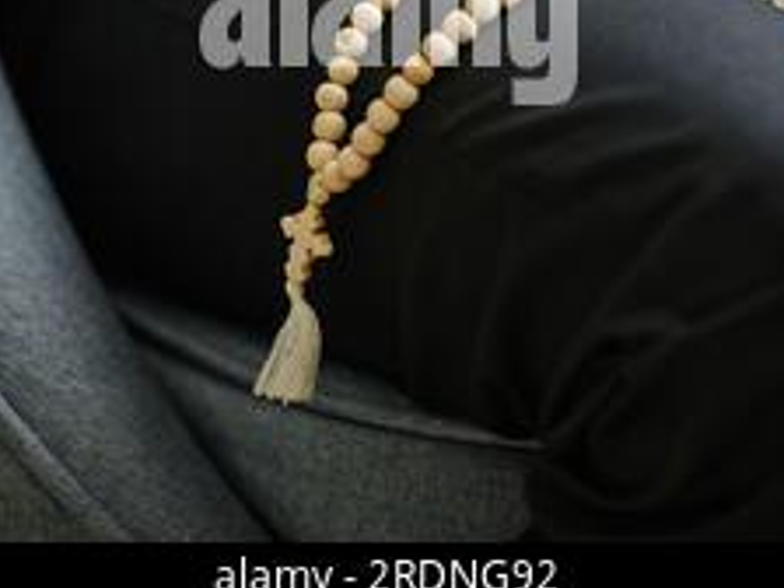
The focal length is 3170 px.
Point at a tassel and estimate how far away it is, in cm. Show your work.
Location: (292, 355)
Endpoints: (281, 400), (299, 285)
Apparent size = √((299 − 281)² + (400 − 285)²) = 116 px
Real size ≈ 3.0 cm
Distance = focal length × real size / apparent size = 3170 × 3.0 / 116 = 82.0 cm
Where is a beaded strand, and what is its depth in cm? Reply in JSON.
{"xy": [442, 50], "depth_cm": 77.8}
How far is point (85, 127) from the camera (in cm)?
90.3
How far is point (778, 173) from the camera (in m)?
0.723
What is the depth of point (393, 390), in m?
0.837
